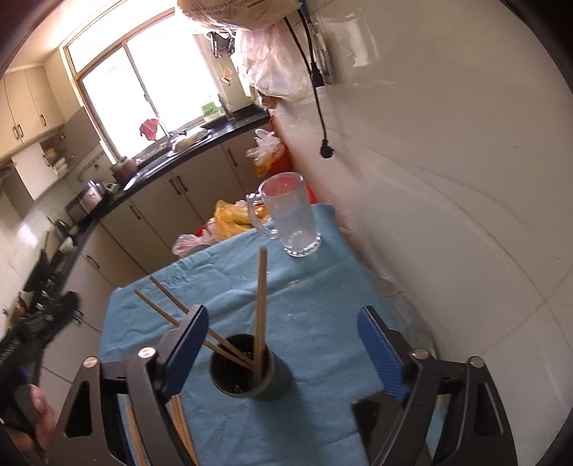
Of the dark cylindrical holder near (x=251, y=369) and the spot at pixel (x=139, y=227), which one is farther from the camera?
The spot at pixel (x=139, y=227).
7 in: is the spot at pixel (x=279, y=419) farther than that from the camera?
Yep.
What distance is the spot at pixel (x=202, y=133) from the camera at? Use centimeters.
Around 129.5 cm.
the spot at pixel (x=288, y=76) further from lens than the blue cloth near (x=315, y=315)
Yep.
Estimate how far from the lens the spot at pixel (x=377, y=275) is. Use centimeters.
Around 56.7 cm.
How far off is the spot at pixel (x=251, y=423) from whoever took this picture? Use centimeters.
Around 24.8 cm.
